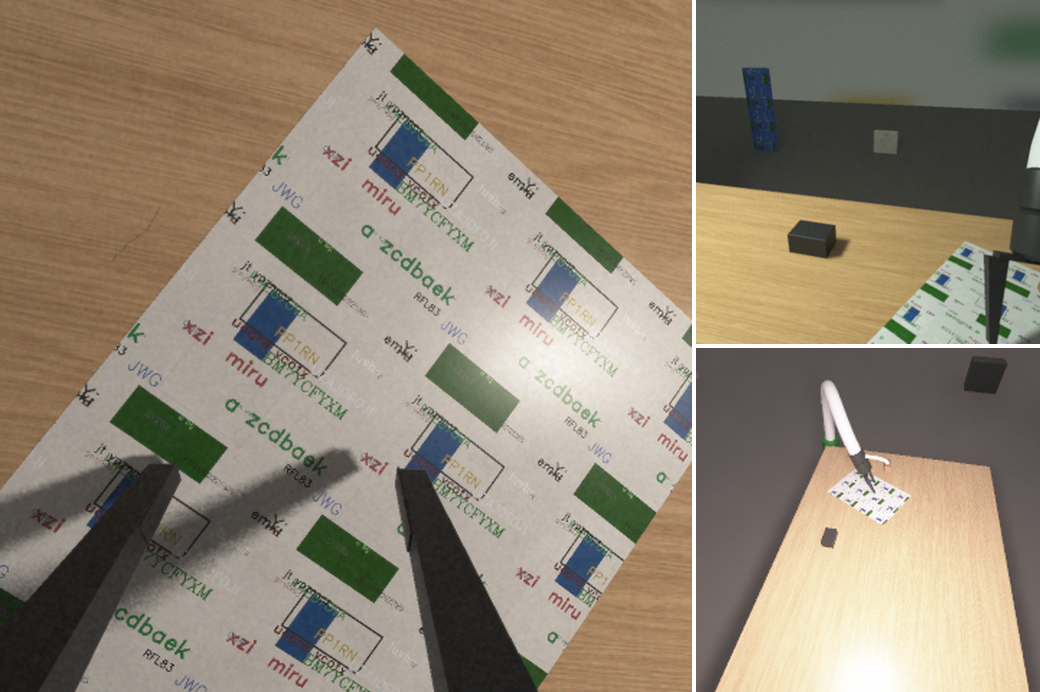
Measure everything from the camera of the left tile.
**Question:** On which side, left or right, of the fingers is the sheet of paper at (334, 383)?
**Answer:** right

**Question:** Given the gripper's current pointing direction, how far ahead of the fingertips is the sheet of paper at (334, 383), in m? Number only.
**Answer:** 0.025

